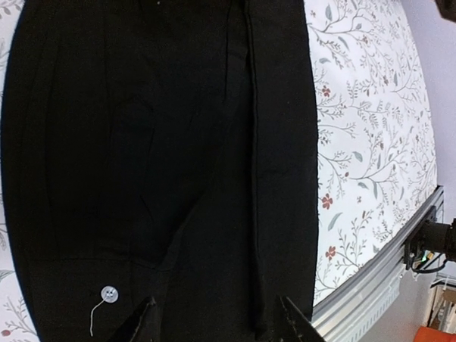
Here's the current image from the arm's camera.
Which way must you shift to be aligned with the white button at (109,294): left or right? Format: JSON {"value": "left"}
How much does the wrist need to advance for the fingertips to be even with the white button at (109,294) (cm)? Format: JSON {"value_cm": 3.8}
